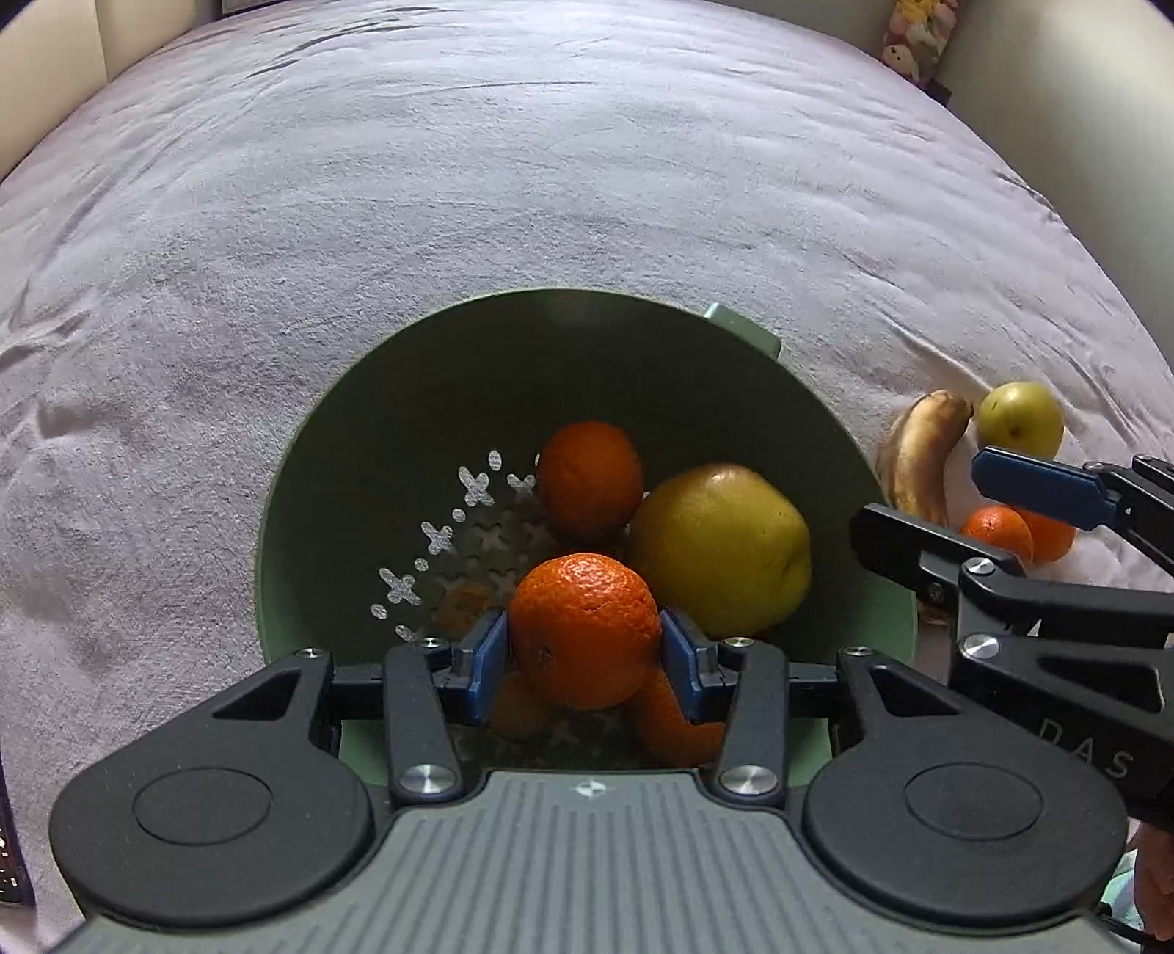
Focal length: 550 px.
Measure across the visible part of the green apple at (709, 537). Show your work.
True span ≈ 6.4 cm
Opposite edges: (658, 486), (787, 615)
Apparent span = √((787 − 658)² + (615 − 486)²) = 182 px
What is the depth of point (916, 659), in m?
0.214
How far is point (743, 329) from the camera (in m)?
0.194
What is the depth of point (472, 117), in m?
0.412
